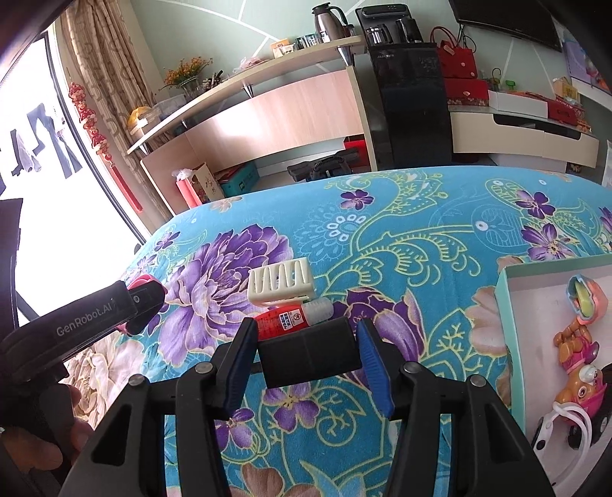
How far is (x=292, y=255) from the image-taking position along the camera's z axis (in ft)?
0.848

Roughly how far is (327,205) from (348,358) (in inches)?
8.99

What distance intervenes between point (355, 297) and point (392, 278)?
0.123 ft

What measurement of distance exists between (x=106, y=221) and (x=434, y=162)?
2.097 metres

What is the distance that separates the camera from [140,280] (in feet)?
0.575

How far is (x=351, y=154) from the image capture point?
3.866 feet

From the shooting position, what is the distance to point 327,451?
11.4cm

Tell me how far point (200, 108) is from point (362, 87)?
1048mm

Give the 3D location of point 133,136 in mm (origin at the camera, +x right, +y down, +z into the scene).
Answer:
(-1059, -784, 1002)

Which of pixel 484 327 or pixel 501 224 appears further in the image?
pixel 501 224

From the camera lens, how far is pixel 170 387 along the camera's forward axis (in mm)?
66

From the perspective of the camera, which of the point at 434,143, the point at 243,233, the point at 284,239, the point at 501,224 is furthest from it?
the point at 434,143

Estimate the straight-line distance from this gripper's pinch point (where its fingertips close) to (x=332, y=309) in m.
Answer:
0.062

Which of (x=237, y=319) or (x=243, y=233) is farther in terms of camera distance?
(x=243, y=233)

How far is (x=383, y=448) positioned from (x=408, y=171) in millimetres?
331

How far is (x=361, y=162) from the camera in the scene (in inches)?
47.04

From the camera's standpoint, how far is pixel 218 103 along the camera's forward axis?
1324 mm

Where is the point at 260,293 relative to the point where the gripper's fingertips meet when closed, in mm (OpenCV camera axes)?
(-34, -14, 42)

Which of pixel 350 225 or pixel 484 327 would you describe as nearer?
pixel 484 327

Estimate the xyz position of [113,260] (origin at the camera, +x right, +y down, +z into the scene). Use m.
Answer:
(-1.452, -0.019, 1.343)

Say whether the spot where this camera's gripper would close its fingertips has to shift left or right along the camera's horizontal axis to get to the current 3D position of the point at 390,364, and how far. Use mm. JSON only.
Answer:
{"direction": "right", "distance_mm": 30}

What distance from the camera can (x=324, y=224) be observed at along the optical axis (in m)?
0.274

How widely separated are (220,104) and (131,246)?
1.244 m

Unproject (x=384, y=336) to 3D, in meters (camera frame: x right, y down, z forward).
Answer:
(0.060, 0.055, 0.164)

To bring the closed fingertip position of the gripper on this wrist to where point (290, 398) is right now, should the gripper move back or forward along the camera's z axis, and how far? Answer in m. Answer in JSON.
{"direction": "forward", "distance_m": 0.020}

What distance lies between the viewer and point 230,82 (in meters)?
0.688

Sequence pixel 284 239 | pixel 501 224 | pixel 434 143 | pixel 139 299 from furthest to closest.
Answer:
pixel 434 143 > pixel 284 239 > pixel 501 224 > pixel 139 299
